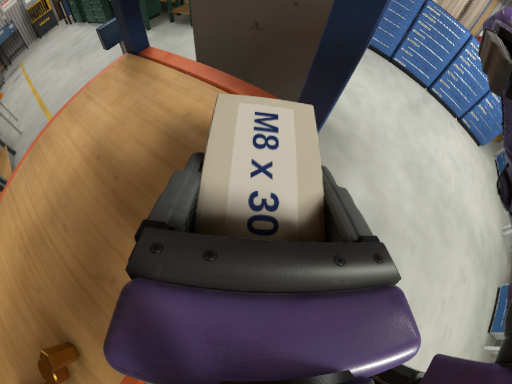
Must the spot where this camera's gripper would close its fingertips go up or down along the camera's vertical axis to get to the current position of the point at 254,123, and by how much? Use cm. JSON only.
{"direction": "up", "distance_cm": 3.3}

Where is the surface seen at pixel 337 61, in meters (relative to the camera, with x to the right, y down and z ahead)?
(0.083, -0.133, 0.168)

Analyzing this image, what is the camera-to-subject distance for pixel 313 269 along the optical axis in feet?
0.197

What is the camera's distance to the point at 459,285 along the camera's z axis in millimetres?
1140

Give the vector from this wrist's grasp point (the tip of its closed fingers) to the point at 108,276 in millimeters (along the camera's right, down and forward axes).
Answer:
(-182, 116, 36)

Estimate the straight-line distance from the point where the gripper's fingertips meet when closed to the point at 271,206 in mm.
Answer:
45

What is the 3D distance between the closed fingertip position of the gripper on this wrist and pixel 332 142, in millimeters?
1491

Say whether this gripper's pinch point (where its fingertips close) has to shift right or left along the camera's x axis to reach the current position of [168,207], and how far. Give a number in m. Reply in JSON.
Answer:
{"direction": "left", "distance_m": 0.043}

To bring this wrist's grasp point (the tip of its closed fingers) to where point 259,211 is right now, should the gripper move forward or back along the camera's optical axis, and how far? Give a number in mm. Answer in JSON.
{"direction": "back", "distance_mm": 41}

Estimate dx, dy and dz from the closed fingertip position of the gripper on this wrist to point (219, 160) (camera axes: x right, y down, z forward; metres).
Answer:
(-0.025, -0.006, -0.032)

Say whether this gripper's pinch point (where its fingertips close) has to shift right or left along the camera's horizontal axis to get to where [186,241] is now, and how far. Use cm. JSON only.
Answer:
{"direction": "left", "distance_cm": 2.6}

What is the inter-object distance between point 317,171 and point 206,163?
0.226 ft

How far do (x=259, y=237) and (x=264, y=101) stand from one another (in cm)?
9.8

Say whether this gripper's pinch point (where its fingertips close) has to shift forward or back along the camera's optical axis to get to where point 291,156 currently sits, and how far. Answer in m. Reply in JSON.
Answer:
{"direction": "back", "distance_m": 0.026}

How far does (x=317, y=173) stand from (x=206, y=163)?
6.9 cm

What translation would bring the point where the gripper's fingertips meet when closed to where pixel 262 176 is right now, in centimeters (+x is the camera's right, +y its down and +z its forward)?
(0.1, 0.4, -3.3)

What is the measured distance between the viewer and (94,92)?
11.28 inches

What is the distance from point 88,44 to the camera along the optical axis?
6.087 ft

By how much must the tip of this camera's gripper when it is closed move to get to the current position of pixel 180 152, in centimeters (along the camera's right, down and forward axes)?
(-10.3, -3.9, 10.3)

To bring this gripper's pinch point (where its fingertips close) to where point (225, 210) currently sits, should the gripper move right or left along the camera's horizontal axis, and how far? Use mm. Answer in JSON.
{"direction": "left", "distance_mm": 19}
